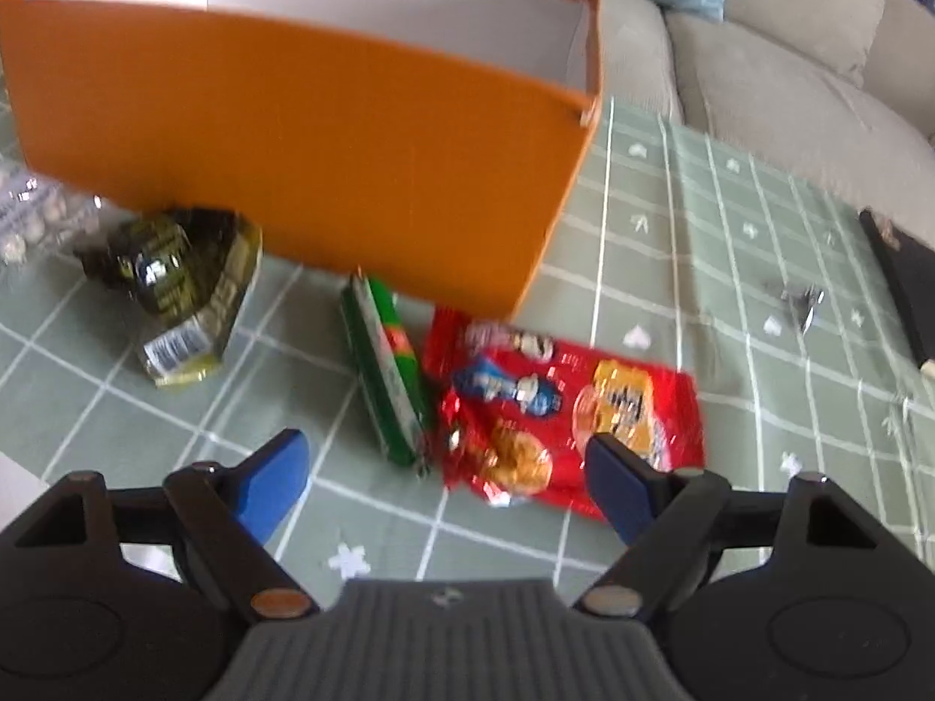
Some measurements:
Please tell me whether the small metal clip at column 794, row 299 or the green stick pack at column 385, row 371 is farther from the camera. the small metal clip
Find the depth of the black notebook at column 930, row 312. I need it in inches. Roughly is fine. roughly 14in
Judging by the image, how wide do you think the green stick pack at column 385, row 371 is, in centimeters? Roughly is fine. roughly 2cm
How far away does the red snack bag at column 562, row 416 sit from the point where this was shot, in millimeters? roughly 199mm
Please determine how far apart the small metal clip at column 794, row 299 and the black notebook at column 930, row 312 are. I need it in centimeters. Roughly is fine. roughly 18cm
